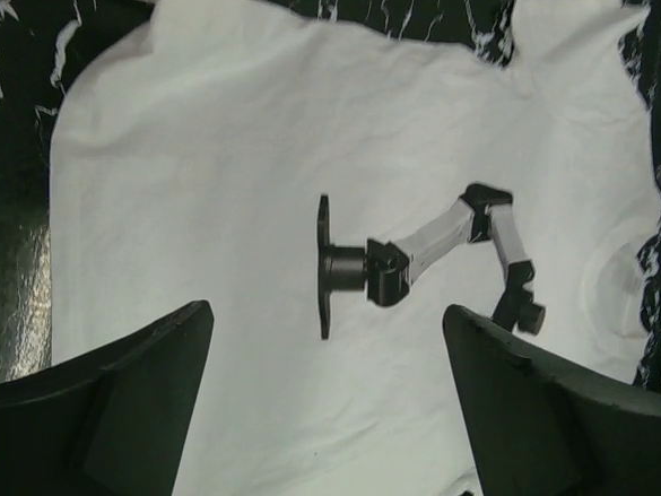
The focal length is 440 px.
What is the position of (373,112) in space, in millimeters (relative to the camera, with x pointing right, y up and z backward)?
(40, 125, -408)

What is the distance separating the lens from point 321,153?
391mm

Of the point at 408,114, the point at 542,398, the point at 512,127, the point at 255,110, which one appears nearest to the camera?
the point at 542,398

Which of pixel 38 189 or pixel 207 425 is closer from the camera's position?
pixel 38 189

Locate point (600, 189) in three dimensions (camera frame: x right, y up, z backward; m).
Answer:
(0.329, 0.072, -0.531)

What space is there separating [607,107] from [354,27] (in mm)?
339

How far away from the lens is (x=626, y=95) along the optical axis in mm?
536

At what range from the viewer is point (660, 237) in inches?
22.87

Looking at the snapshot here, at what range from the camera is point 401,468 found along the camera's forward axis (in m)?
0.447

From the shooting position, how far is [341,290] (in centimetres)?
40.7

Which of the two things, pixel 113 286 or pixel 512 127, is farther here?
pixel 512 127

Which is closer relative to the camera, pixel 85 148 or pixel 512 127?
pixel 85 148

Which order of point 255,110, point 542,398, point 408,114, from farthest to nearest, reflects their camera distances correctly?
point 408,114 → point 255,110 → point 542,398

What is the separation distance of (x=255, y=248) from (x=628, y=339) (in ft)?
1.680

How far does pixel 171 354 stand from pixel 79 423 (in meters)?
0.040

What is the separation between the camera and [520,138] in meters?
0.476

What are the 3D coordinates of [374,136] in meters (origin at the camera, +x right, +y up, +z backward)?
(0.041, 0.103, -0.409)

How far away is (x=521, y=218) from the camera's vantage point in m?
0.485

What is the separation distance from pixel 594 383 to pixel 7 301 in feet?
1.177

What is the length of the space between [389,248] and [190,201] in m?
0.186

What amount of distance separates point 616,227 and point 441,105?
0.297 meters

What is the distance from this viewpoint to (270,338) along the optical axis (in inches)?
15.12

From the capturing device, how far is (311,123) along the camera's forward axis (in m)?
0.385
